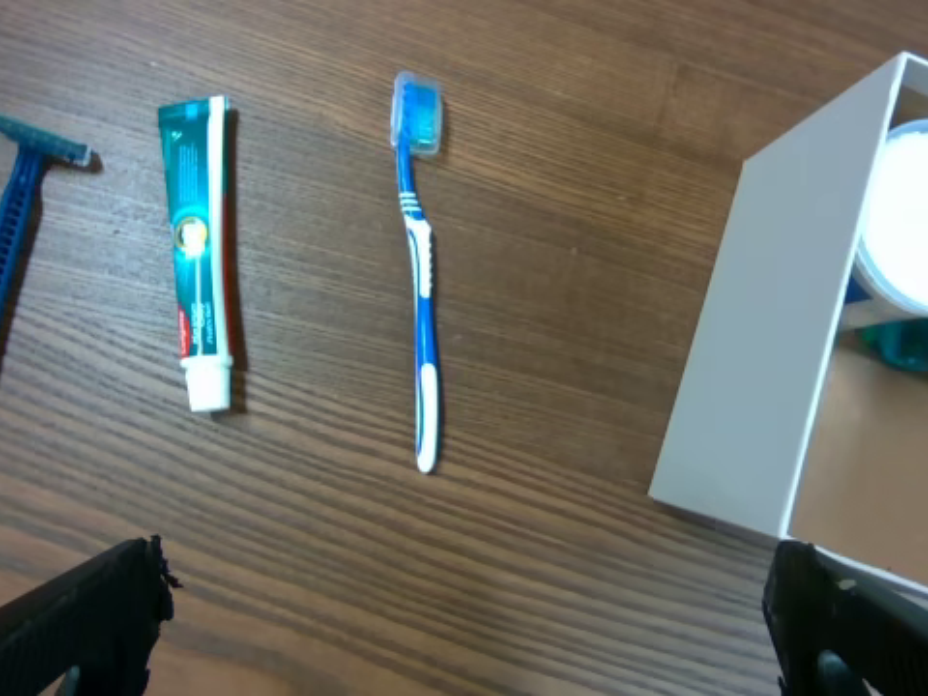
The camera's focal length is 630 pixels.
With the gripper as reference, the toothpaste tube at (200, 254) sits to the left.
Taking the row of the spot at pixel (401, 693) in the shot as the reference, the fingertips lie above it.
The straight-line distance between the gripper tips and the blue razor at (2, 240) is 28.5cm.
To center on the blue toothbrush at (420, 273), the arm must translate left.
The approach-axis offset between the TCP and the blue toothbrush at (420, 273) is 20.5cm.
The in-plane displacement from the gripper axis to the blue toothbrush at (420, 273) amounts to 2.1cm left and 2.4cm down.
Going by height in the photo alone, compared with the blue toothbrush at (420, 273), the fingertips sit lower.
